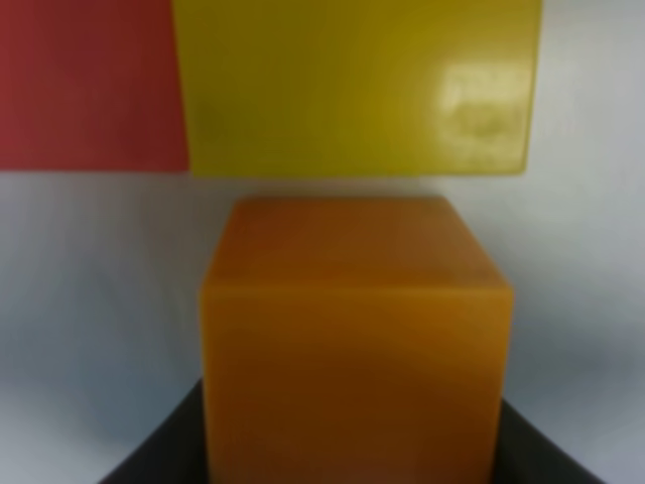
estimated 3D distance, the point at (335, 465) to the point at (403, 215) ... 41 mm
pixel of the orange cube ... (353, 334)
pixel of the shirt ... shirt not found
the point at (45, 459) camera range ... 141 mm
